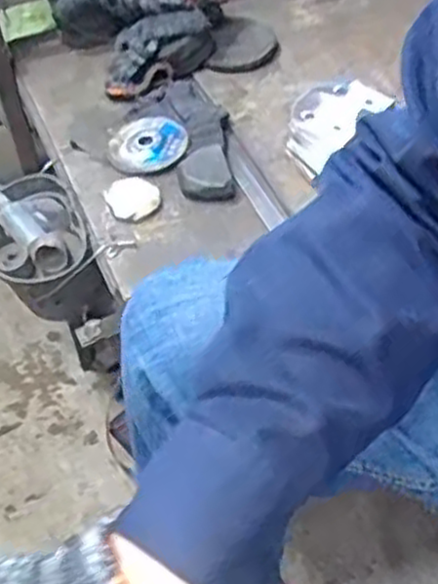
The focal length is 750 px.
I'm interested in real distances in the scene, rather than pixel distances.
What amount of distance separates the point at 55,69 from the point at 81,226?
0.28 metres

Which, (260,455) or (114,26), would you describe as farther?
(114,26)

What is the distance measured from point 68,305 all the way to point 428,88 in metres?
0.51

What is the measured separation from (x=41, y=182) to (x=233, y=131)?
0.21 m

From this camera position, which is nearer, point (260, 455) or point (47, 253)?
point (260, 455)

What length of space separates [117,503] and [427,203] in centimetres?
99.2

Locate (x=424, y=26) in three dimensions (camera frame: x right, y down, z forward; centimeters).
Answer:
(10.0, -12.8, 37.3)

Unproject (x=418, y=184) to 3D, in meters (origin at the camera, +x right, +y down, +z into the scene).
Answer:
(0.094, -0.050, 0.358)

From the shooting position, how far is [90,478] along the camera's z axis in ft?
4.03

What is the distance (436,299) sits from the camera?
1.221 ft

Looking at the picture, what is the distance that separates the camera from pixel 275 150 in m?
0.78

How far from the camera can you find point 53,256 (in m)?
0.73

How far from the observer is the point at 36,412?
52.64 inches

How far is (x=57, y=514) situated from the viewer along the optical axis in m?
1.20

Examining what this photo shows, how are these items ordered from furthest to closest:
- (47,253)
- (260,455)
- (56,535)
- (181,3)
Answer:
(56,535) → (181,3) → (47,253) → (260,455)

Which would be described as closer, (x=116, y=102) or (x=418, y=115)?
(x=418, y=115)

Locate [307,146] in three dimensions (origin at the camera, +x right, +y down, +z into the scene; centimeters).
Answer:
(9.1, -14.8, 77.7)

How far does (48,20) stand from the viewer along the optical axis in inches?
36.77

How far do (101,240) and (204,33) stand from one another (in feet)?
0.98

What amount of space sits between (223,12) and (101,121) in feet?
0.70

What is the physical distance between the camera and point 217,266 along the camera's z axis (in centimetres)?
46.1

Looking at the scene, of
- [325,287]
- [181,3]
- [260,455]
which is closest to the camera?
[260,455]

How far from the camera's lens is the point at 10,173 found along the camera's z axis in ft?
3.52
